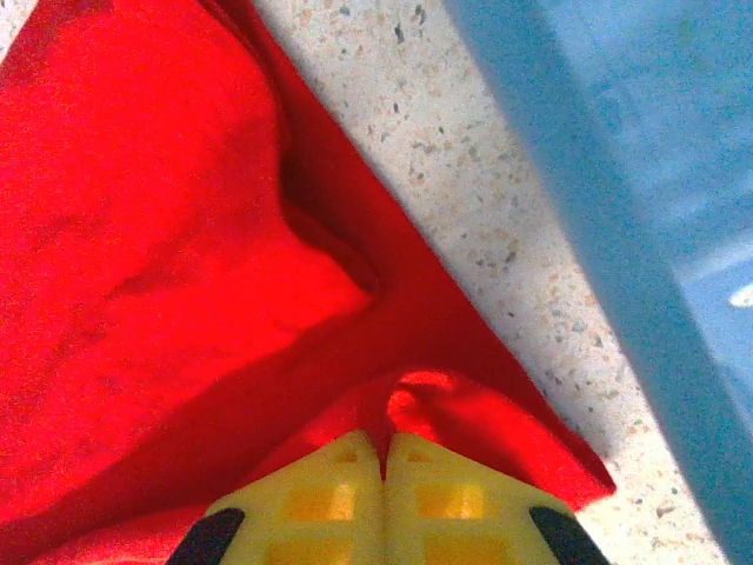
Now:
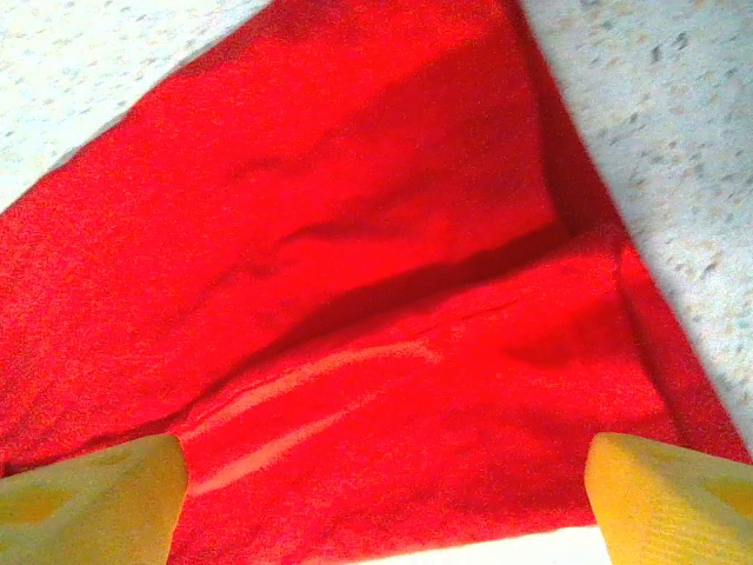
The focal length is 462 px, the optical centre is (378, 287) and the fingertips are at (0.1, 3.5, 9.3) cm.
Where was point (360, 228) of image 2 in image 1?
[162, 279]
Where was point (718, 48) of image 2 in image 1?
[456, 17]
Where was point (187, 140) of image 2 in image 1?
out of view
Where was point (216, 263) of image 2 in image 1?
[52, 333]
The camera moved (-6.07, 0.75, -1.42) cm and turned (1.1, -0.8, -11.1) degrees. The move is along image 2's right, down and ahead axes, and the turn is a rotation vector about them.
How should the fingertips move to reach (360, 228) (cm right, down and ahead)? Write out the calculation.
In image 1: (162, 279)
Lens distortion: small
Without the rotation = (162, 279) rotated by (-1.1, 0.8, 11.1) degrees = (175, 247)
Shift in x = 175 - 360 = -185 px
Pixels from centre = 175 - 378 = -203 px
Depth = (focal length * move right - pixels from centre * move ahead) / shift = (462 * (-6.07) - (-203) * (-1.42)) / (-185) = (-2804.34 - 288.26) / (-185) = -3092.6 / (-185) = 16.7 cm
Right of the camera = (x - centre x) * depth / focal length = (360 - 378) * 16.7 / 462 = -0.7 cm
Down from the camera = (y - centre y) * depth / focal length = (228 - 287) * 16.7 / 462 = -2.1 cm
Offset = (right, down, depth) - fingertips = (-0.7, -2.1, 16.7) - (0.1, 3.5, 9.3) = (-0.8, -5.6, 7.4) cm
Is that point where the fingertips would close? no
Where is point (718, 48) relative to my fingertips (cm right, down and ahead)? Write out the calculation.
In image 1: (456, 17)
Lens distortion: small
Without the rotation = (456, 17) rotated by (-1.1, 0.8, 11.1) degrees = (511, 48)
Shift in x = 511 - 718 = -207 px
Pixels from centre = 511 - 378 = 133 px
Depth = (focal length * move right - pixels from centre * move ahead) / shift = (462 * (-6.07) - 133 * (-1.42)) / (-207) = (-2804.34 - (-188.86)) / (-207) = -2615.48 / (-207) = 12.6 cm
Right of the camera: about 9.4 cm
Down from the camera: about -6.6 cm
Offset = (right, down, depth) - fingertips = (9.4, -6.6, 12.6) - (0.1, 3.5, 9.3) = (9.3, -10.1, 3.3) cm
Is that point where the fingertips would close? no
